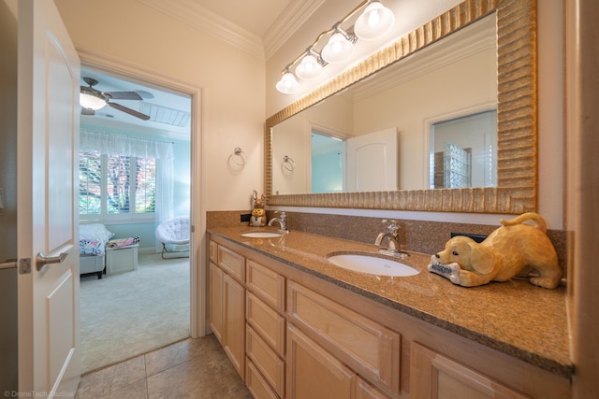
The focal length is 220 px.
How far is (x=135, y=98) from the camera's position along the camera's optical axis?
8.39ft

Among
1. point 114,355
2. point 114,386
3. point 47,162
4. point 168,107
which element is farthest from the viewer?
point 168,107

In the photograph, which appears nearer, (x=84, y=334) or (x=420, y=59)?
(x=420, y=59)

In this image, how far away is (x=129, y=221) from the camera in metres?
4.53

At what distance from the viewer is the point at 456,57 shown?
0.95 m

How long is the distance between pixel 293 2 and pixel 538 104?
179cm

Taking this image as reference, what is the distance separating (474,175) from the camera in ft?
2.91

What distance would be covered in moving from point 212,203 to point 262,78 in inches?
53.2

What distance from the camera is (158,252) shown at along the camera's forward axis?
185 inches

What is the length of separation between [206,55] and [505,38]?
202cm

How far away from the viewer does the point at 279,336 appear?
3.19 feet

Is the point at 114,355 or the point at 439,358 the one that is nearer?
the point at 439,358

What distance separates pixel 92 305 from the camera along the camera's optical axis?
7.77ft

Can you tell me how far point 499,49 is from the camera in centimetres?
81

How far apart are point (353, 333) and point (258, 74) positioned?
2347 mm

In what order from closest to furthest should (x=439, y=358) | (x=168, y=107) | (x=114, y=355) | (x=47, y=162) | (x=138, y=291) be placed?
(x=439, y=358) < (x=47, y=162) < (x=114, y=355) < (x=138, y=291) < (x=168, y=107)

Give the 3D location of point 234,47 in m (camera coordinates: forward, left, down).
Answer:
(2.06, 0.60, -1.42)

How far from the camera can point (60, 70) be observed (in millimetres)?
1033

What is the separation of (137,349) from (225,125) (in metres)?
1.92

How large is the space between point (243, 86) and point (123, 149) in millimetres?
3672

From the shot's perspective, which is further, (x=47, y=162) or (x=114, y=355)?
(x=114, y=355)

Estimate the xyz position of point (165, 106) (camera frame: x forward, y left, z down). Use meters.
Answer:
(3.51, 2.12, -1.48)

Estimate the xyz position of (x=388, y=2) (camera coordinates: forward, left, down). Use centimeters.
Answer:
(117, -47, -104)
